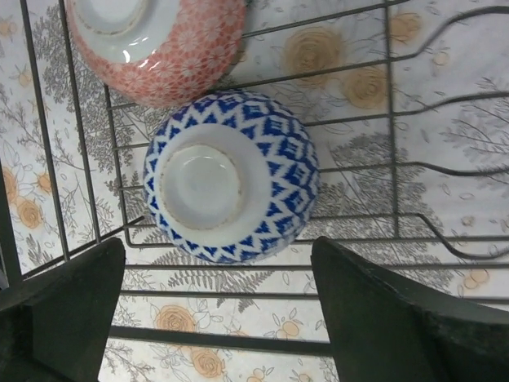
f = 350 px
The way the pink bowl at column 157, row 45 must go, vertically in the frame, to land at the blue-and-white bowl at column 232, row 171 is down.
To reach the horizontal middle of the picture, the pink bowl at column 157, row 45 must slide right.
